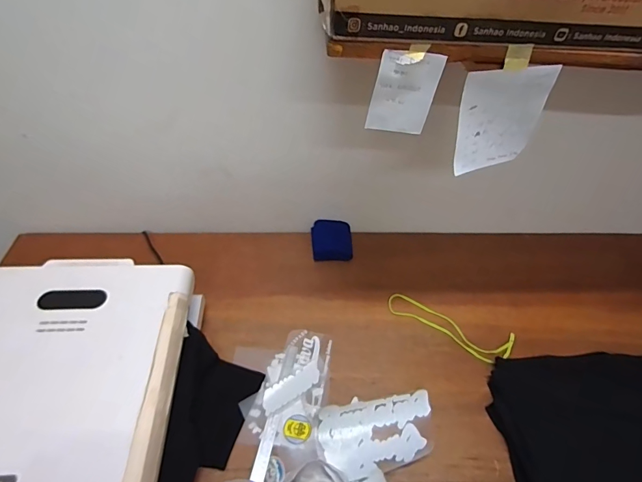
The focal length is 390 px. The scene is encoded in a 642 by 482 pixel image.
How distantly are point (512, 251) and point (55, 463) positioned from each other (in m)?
1.105

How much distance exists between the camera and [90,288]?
77.0cm

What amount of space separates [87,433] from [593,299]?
1180 mm

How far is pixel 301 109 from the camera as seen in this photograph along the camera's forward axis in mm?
1057

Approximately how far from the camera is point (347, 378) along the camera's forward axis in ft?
2.812

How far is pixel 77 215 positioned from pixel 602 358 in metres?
1.357

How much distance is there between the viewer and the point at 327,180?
1135 millimetres

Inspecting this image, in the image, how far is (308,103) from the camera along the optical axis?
3.448 feet

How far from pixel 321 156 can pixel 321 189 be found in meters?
0.096

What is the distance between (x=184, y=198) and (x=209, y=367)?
0.505m

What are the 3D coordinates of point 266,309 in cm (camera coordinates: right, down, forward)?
(-13.4, 16.7, 96.1)

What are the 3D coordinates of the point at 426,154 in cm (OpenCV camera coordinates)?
(29.5, -24.3, 107.9)

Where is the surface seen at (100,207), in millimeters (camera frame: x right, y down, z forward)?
(-599, -91, 1076)

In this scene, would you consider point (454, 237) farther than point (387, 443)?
Yes

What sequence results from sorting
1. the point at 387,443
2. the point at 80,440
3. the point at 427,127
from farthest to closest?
the point at 427,127, the point at 387,443, the point at 80,440

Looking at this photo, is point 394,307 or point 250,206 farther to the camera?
point 250,206

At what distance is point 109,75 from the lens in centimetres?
86.2

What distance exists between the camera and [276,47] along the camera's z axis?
0.976 meters

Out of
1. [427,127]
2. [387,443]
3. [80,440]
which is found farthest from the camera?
[427,127]

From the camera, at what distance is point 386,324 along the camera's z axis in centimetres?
95.4

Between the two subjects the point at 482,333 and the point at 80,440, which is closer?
the point at 80,440

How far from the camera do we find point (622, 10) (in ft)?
1.376

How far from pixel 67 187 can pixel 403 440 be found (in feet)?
3.337
